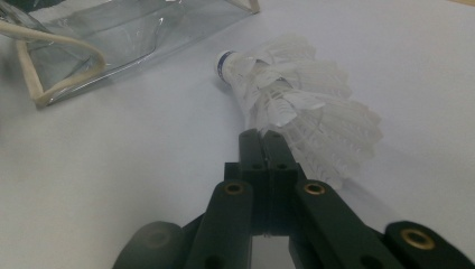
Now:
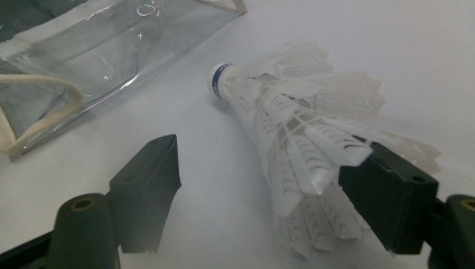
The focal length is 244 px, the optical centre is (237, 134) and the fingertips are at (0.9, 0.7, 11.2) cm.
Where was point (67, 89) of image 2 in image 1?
[93, 55]
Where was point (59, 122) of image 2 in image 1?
[82, 83]
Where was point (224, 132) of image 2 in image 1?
[221, 108]
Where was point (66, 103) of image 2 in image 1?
[90, 68]
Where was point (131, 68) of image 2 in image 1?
[150, 47]
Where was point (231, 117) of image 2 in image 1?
[229, 95]
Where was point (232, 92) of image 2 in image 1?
[232, 71]
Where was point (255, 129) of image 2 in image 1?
[245, 97]
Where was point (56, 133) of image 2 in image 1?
[78, 92]
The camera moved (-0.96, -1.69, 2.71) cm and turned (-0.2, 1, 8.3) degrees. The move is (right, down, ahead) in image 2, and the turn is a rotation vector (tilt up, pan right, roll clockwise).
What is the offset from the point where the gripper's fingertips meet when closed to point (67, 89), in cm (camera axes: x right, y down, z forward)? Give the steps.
In image 1: (93, 55)
Lens distortion: small, but the shift is too small to rely on once the turn is undone
Depth by eye ≈ 18.3 cm
Right of the camera = (x - centre x) · depth / focal length = (67 - 237) · 18.3 / 244 = -12.8 cm
Down from the camera = (y - centre y) · depth / focal length = (89 - 134) · 18.3 / 244 = -3.4 cm
From the fingertips = (right, down, depth) - fingertips = (-12.8, -3.4, 18.3) - (0.9, 0.7, 11.2) = (-13.7, -4.1, 7.1) cm
Would closing now pinch that exact spot? no
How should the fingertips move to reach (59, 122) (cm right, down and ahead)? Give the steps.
In image 1: (82, 83)
Lens distortion: small
Corrected for the turn = (82, 83) rotated by (0.2, -1, -8.3) degrees = (70, 105)
Shift in y = 105 - 122 = -17 px
Pixels from centre = 105 - 134 = -29 px
Depth = (focal length · move down - pixels from centre · move ahead) / shift = (244 · (-1.69) - (-29) · 2.71) / (-17) = (-412.36 - (-78.59)) / (-17) = -333.77 / (-17) = 19.6 cm
Right of the camera = (x - centre x) · depth / focal length = (59 - 237) · 19.6 / 244 = -14.3 cm
Down from the camera = (y - centre y) · depth / focal length = (122 - 134) · 19.6 / 244 = -1.0 cm
From the fingertips = (right, down, depth) - fingertips = (-14.3, -1.0, 19.6) - (0.9, 0.7, 11.2) = (-15.2, -1.7, 8.4) cm
Would closing now pinch that exact spot? no
